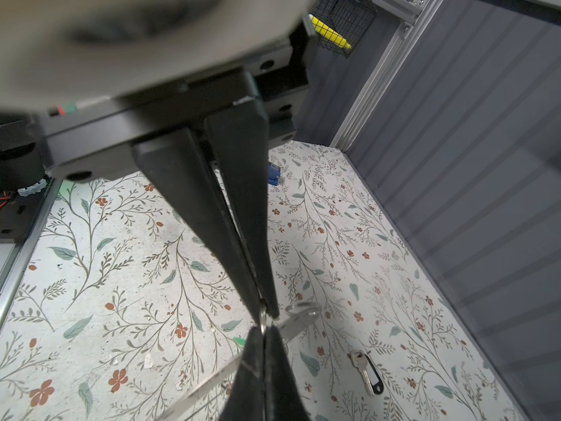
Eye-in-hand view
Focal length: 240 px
### Does the point at [251, 240] lie beyond 4 centimeters of the camera? Return a boolean.
True

### The point at [384, 295] and the point at [164, 131]: distance? Use cm.
Approximately 49.4 centimeters.

### What depth would a depth sensor at the camera report for the point at [16, 326]? Use cm.
Depth: 23.5 centimeters.

